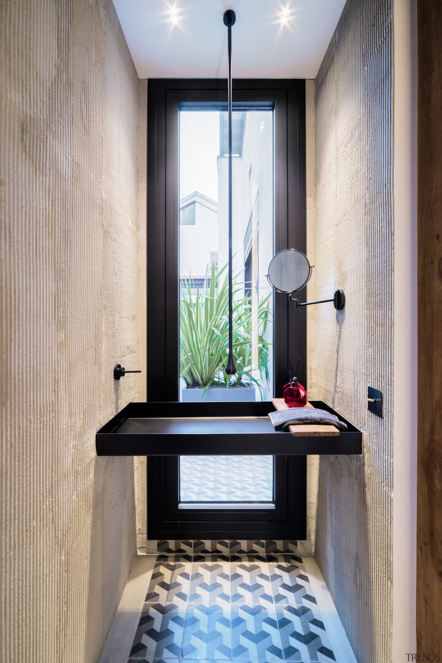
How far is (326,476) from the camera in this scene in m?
1.71

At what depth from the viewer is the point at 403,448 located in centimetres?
102

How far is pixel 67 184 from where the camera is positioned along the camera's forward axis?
1030 mm

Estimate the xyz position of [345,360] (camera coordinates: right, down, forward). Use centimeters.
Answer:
(49, 12, 142)

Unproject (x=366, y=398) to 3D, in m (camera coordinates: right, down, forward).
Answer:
(0.49, 0.23, 1.21)

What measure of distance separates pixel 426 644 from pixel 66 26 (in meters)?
1.95

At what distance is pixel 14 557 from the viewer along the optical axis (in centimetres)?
76

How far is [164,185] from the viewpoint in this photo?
1.90 m

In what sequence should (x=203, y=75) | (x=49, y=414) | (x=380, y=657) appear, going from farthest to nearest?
1. (x=203, y=75)
2. (x=380, y=657)
3. (x=49, y=414)

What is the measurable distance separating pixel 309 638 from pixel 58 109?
6.49ft

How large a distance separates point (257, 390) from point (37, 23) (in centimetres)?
162

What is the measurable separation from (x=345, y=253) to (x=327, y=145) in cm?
59

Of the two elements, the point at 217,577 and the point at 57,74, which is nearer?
the point at 57,74

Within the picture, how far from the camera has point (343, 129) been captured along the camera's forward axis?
1.44m

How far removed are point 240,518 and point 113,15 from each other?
2345 millimetres

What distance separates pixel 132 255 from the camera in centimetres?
177

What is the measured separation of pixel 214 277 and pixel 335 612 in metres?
1.61

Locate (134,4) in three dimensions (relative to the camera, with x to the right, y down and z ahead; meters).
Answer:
(-0.34, -1.29, 1.42)

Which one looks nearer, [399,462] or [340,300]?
[399,462]

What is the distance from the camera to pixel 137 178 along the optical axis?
1863mm

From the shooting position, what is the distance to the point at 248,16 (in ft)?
4.86

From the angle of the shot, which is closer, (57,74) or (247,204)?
(57,74)

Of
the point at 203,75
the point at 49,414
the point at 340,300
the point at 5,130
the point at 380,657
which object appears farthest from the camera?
the point at 203,75
